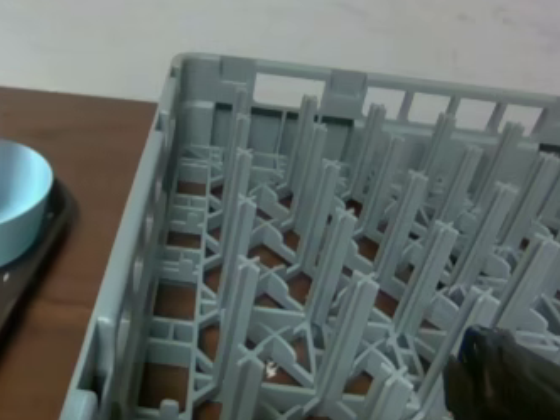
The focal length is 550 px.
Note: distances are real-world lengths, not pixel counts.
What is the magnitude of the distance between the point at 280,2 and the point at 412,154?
0.661ft

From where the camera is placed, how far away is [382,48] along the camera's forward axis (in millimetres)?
594

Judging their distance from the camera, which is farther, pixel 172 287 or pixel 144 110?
pixel 144 110

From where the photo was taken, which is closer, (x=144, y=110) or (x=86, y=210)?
(x=86, y=210)

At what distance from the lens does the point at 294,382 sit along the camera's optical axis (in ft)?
0.991

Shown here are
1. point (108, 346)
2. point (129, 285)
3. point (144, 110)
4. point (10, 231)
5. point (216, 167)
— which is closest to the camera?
point (108, 346)

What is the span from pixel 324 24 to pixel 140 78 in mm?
202

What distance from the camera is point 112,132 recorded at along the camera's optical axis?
1.687 ft

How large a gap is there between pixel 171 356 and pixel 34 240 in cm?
12.6

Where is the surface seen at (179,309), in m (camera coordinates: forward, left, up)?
(0.327, 0.061, -0.060)

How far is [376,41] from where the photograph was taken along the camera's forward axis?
58.8 cm

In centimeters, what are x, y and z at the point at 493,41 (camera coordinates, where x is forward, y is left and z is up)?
(60.4, -21.5, 17.5)

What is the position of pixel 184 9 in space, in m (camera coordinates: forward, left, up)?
(0.545, 0.097, 0.206)

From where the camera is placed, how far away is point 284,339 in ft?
1.038

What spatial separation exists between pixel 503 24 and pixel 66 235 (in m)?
0.484

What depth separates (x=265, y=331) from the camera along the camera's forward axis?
0.316 meters

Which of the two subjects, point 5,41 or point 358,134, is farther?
point 5,41

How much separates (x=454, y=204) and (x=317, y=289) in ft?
0.599

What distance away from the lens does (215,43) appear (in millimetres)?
568

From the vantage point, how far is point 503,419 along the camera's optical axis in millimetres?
91

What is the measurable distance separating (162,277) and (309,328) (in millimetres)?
95

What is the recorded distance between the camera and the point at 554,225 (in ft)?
1.636

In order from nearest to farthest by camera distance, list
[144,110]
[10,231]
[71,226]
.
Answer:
[10,231]
[71,226]
[144,110]
